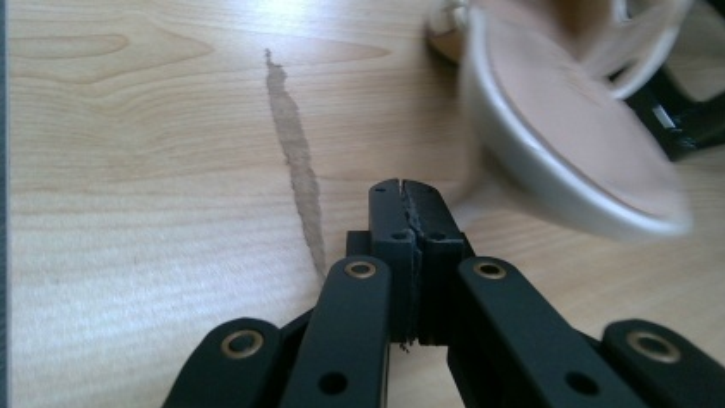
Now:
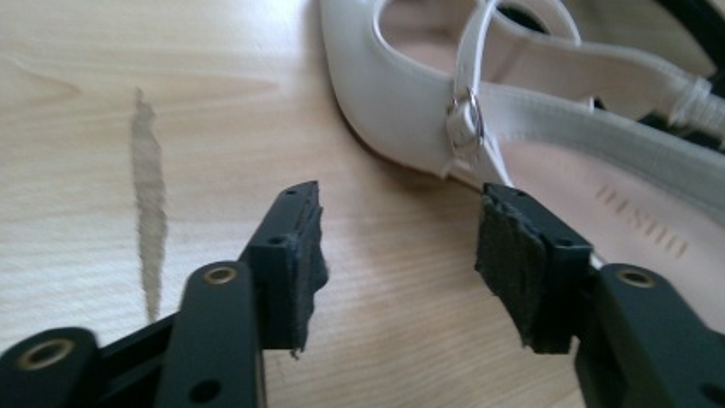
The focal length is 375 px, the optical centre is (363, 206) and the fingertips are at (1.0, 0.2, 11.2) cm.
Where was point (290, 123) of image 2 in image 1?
[407, 89]
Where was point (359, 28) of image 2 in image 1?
out of view
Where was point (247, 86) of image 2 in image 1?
[362, 52]
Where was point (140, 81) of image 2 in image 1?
[266, 43]
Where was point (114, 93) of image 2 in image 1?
[245, 53]
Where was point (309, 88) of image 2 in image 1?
[418, 57]
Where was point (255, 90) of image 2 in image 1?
[371, 56]
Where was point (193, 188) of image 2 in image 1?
[334, 147]
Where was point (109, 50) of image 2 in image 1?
[232, 11]
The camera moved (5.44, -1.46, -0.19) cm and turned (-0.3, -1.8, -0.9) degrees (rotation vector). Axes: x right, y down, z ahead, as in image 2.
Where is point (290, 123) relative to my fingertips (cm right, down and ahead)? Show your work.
Match in image 1: (407, 89)
Lens distortion: small
Corrected for the turn = (407, 89) rotated by (0.3, 1.8, 0.9) degrees = (421, 87)
Disparity in x = 421 - 290 = 131 px
Pixels from centre = 421 - 363 = 58 px
Depth = (focal length · move right - pixels from centre · move ahead) / disparity = (375 · 5.44 - 58 · (-0.19)) / 131 = (2040 - (-11.02)) / 131 = 2051.02 / 131 = 15.7 cm
Right of the camera = (x - centre x) · depth / focal length = (290 - 363) · 15.7 / 375 = -3.1 cm
Down from the camera = (y - centre y) · depth / focal length = (123 - 206) · 15.7 / 375 = -3.5 cm
Offset = (right, down, depth) - fingertips = (-3.1, -3.5, 15.7) - (1.0, 0.2, 11.2) = (-4.1, -3.7, 4.5) cm
Is that point where the fingertips would close? no
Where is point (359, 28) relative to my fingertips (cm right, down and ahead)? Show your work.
Match in image 1: out of view, so can't triangulate
Depth by eye ≈ 14.4 cm
Right of the camera = (x - centre x) · depth / focal length = (359 - 363) · 14.4 / 375 = -0.2 cm
Down from the camera = (y - centre y) · depth / focal length = (28 - 206) · 14.4 / 375 = -6.8 cm
Offset = (right, down, depth) - fingertips = (-0.2, -6.8, 14.4) - (1.0, 0.2, 11.2) = (-1.2, -7.0, 3.2) cm
Is that point where the fingertips would close? no
